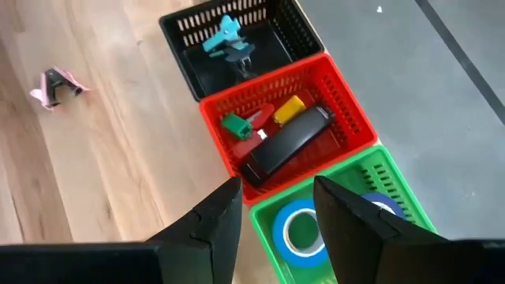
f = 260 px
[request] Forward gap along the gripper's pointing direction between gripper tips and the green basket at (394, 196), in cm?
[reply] 13 centimeters
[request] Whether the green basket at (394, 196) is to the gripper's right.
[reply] Yes
